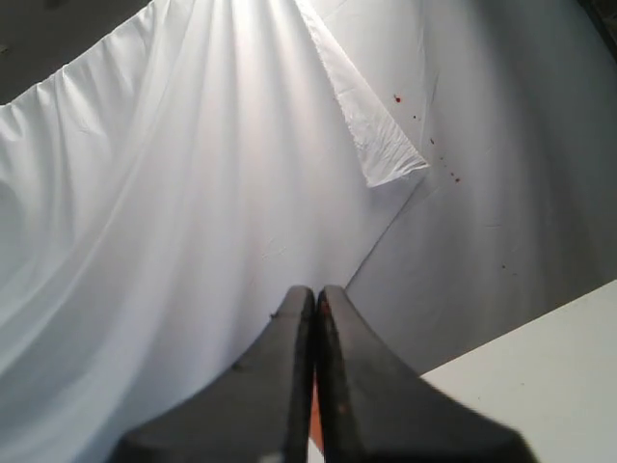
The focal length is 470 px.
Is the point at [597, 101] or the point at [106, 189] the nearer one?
The point at [597, 101]
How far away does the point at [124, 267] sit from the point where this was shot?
1.30 m
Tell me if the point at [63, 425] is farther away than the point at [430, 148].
Yep
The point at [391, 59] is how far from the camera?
1.11 m
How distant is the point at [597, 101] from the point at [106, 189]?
1.21 m
